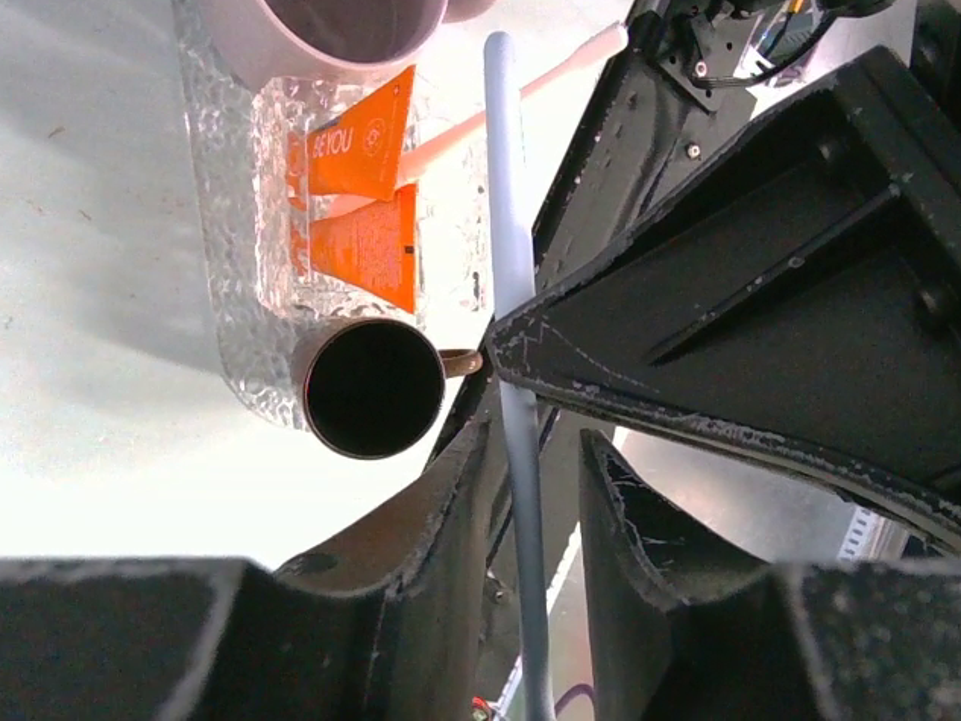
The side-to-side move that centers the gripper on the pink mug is 10.5 cm left.
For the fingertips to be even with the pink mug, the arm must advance 26.5 cm.
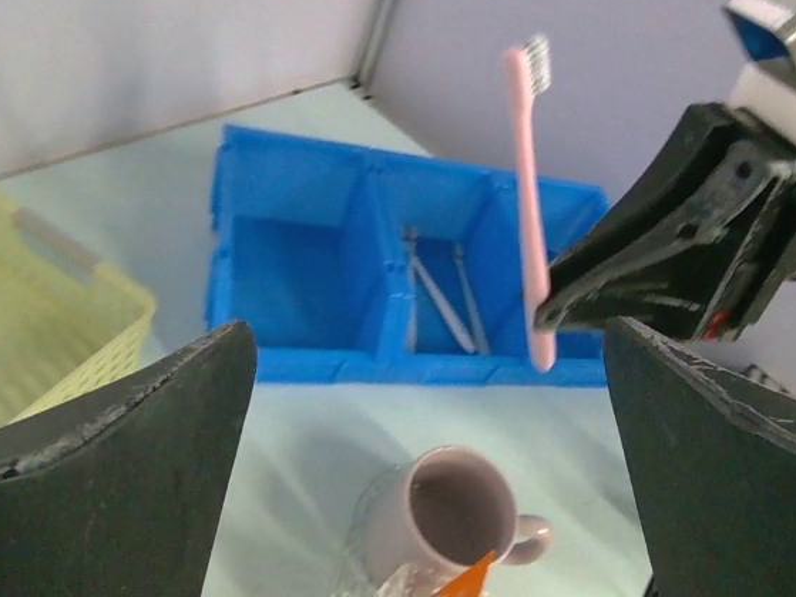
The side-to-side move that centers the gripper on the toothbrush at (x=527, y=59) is 3.5 cm right.
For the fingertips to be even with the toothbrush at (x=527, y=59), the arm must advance 10.9 cm.
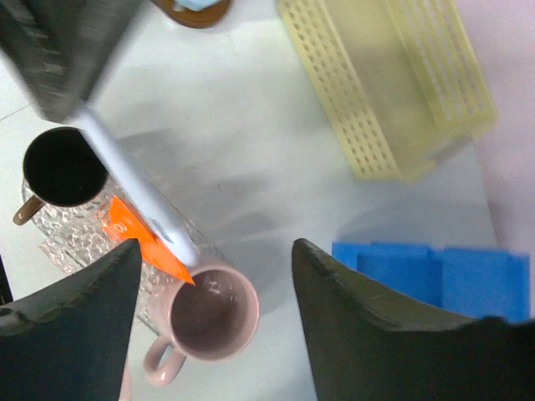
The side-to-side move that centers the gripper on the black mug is 15.3 cm left.
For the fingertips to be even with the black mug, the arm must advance 17.1 cm.
